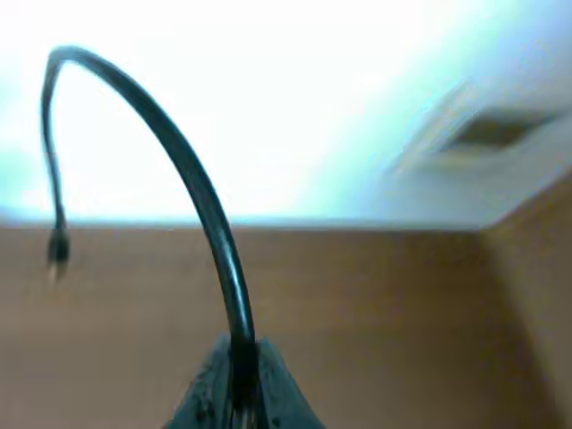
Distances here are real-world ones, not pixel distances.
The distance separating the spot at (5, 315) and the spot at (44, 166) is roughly 17.8 centimetres.
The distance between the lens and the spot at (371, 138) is 43.1 centimetres.
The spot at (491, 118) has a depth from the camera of 42.7 centimetres.
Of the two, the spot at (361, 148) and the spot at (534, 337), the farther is the spot at (534, 337).
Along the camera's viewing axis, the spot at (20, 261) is 44.1 centimetres out.
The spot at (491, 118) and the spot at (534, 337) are 33.1 centimetres apart.
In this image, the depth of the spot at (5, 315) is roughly 40.7 centimetres.
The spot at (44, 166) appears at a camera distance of 38.7 centimetres.
